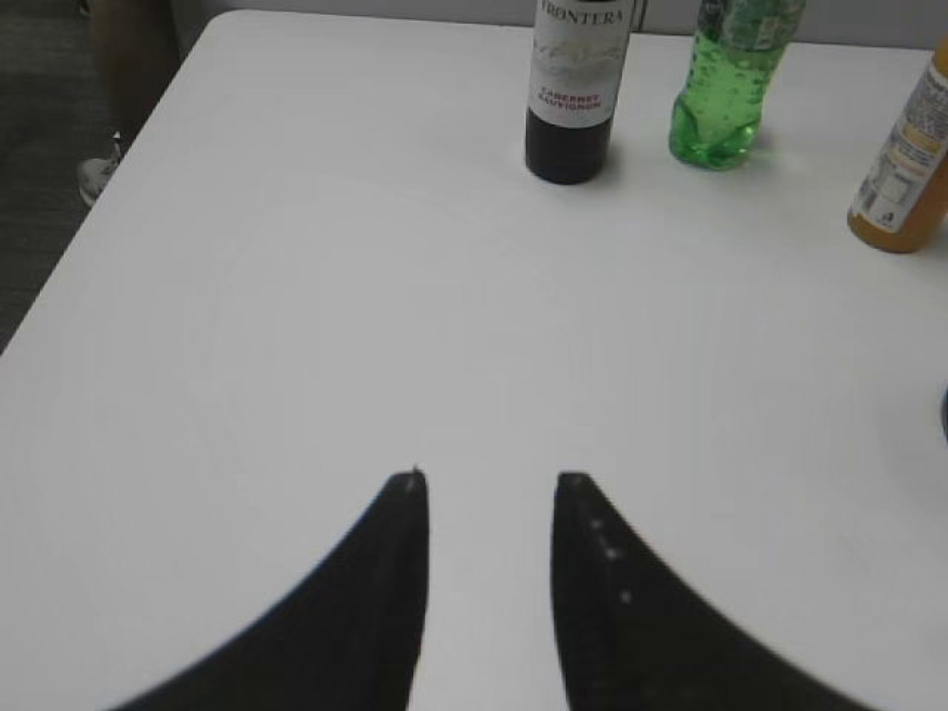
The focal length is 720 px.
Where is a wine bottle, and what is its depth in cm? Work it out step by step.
Location: (575, 82)
Edge pixels: (529, 85), (619, 95)
Apparent span = sqrt((619 - 529)**2 + (95 - 85)**2) = 91 px
Physical span ~ 6.0 cm
Distance from the camera = focal length * physical span / apparent span = 720 * 6.0 / 91 = 47.5 cm
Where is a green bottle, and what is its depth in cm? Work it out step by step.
Location: (730, 82)
Edge pixels: (689, 67), (768, 88)
Apparent span = sqrt((768 - 689)**2 + (88 - 67)**2) = 82 px
Physical span ~ 5.5 cm
Distance from the camera = focal length * physical span / apparent span = 720 * 5.5 / 82 = 48.3 cm
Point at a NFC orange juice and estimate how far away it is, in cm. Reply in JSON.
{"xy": [905, 156], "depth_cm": 43.8}
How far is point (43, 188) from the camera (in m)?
1.659
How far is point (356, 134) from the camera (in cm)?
57.7
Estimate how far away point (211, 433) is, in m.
0.398
